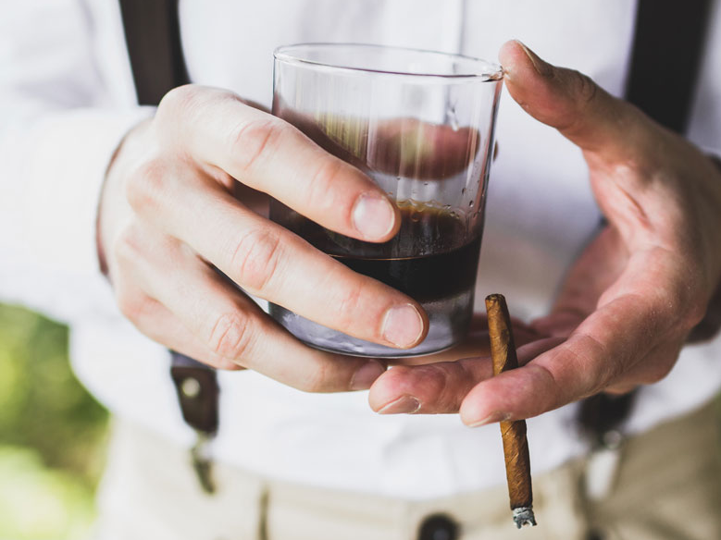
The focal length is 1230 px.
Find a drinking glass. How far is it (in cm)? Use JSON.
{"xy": [406, 161], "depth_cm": 40.5}
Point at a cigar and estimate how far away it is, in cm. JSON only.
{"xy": [511, 428], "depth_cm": 40.0}
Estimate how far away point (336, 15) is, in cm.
47.8
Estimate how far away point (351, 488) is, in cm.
53.1
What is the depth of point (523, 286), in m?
0.52
